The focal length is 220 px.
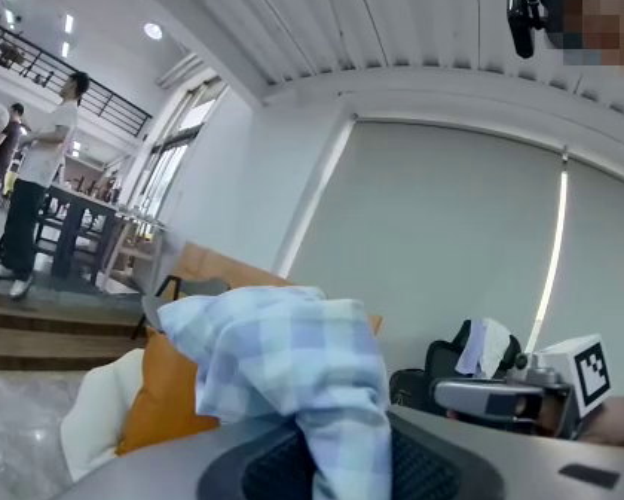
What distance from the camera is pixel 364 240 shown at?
157.9 cm

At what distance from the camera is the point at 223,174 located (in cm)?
239.0

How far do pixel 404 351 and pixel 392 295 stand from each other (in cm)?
37.4

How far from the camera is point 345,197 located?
177.0 centimetres

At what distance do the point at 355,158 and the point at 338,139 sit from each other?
0.832 ft

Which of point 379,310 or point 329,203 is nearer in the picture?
point 379,310

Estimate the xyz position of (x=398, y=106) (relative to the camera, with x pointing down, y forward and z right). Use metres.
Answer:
(-1.247, 1.716, 0.690)

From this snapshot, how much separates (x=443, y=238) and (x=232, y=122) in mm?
2789

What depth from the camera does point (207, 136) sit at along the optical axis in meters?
2.97

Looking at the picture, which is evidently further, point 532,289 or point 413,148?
point 413,148

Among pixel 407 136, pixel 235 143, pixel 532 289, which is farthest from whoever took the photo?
pixel 235 143

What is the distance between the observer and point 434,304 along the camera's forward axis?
48.29 inches

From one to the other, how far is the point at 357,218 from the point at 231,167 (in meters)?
1.53

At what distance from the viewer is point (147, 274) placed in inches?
91.64

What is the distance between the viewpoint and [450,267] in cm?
125.2

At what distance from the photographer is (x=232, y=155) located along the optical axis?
7.976ft

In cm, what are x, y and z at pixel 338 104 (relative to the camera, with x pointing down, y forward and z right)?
(-133.0, 193.0, 20.3)

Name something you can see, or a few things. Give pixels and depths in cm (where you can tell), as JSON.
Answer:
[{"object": "orange cushion", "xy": [159, 401], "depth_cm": 63.1}, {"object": "cloth", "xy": [297, 357]}]
